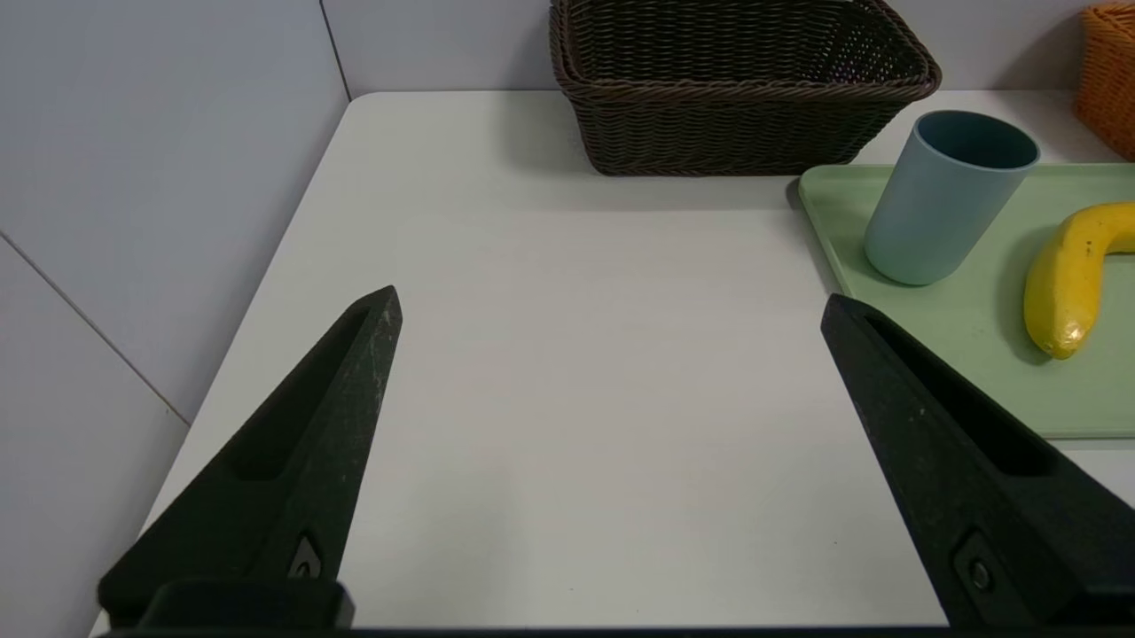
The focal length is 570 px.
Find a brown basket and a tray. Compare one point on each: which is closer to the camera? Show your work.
Brown basket: pixel (737, 89), depth ≈ 41.2 cm
Tray: pixel (974, 354), depth ≈ 37.2 cm
Depths: 37.2 < 41.2
Closer to the camera: tray
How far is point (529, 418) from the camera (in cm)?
34.8
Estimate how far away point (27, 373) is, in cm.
25.5
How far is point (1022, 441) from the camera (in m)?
0.08
